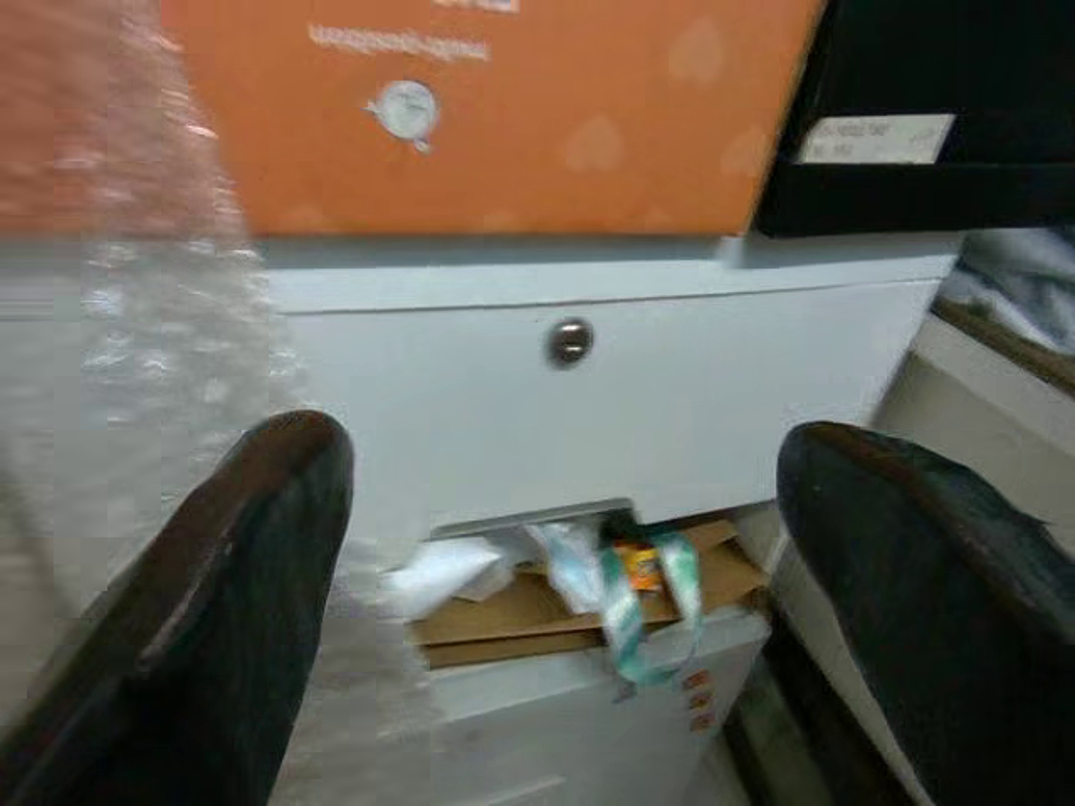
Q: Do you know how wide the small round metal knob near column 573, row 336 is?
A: 1.9 centimeters
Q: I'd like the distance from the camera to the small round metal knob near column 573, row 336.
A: 28.6 centimeters
